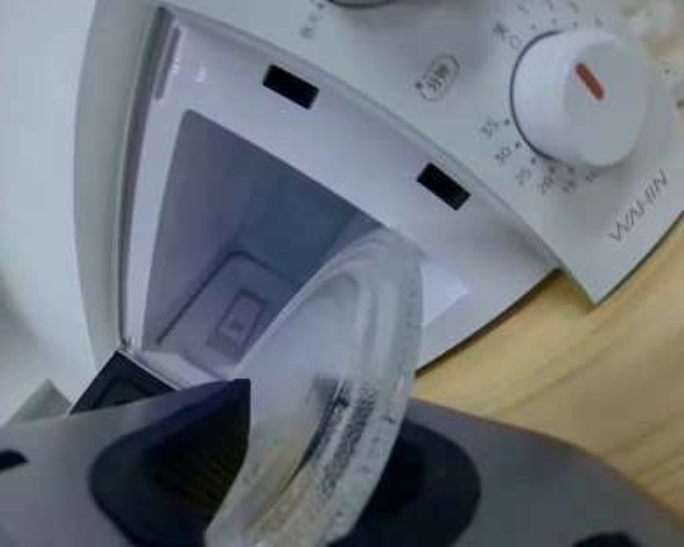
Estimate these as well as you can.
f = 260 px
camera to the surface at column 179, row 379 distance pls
I'd say 27 centimetres.

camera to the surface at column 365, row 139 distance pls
I'd say 10 centimetres.

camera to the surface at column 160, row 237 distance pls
I'd say 16 centimetres.

